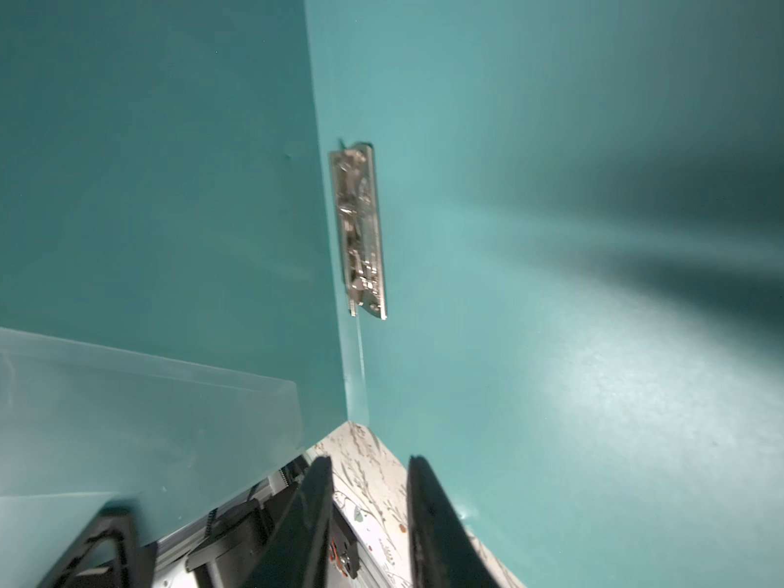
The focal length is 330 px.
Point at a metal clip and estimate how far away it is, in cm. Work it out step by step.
Position in the image: (359, 234)
Edges: (350, 145), (365, 310)
Size in the image = √((365 - 350)² + (310 - 145)²) = 166 px
Actual size ≈ 8.7 cm
Depth = focal length · actual size / size in the image = 330 · 8.7 / 166 = 17.3 cm
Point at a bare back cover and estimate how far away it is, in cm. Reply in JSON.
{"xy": [578, 356], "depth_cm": 11.1}
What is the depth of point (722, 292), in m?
0.084
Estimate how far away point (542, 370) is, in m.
0.120
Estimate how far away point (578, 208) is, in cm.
10.1
